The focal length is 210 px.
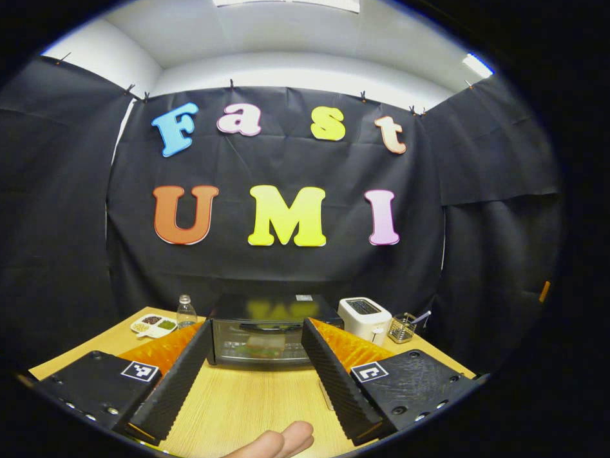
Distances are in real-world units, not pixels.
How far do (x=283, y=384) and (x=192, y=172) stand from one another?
0.966m

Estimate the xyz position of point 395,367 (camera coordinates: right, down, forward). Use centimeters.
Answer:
(4.6, 6.8, 6.6)

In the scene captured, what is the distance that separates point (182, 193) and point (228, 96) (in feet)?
2.208

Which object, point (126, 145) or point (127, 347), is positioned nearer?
point (127, 347)

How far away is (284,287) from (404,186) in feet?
2.603

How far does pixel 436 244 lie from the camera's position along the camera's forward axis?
2.999 ft

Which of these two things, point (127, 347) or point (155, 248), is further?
point (155, 248)

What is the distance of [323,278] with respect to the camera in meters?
0.861

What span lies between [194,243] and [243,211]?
0.869 feet

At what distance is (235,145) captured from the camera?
2.778 feet

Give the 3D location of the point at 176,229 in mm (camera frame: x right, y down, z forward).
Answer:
(-545, -1, 754)

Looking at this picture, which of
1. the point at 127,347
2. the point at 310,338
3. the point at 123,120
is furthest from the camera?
the point at 123,120

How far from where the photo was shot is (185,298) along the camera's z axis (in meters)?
0.434

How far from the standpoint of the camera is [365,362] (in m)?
0.081

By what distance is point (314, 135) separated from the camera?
93.0cm

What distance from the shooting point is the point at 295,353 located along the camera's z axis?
1.444 ft

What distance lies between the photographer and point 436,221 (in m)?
0.922

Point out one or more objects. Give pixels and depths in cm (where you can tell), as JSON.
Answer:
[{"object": "pale wooden table", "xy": [250, 404]}, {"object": "white toaster", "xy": [364, 318], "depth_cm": 50.2}, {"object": "white divided dish", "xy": [152, 325], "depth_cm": 47.7}, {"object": "small clear bottle", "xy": [185, 311]}, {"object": "small clear holder", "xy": [402, 328]}, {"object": "electric oven", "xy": [263, 336], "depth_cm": 42.1}]
